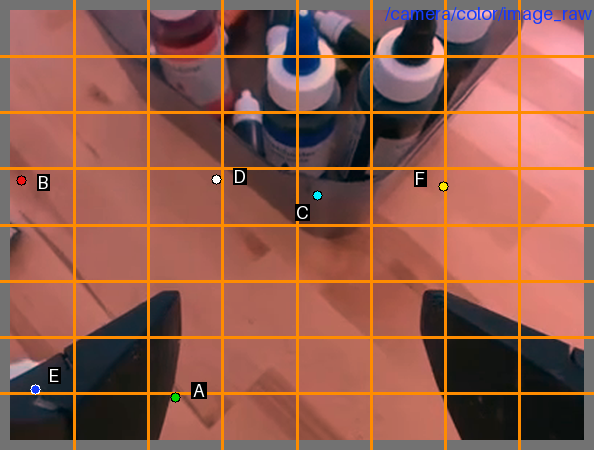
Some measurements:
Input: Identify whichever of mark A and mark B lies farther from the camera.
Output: mark B
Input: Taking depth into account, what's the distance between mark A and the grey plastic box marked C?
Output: roughly 12.3cm
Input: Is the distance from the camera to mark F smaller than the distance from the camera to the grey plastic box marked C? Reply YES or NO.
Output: NO
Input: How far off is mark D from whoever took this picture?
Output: roughly 27.9cm
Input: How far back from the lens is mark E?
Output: roughly 6.0cm
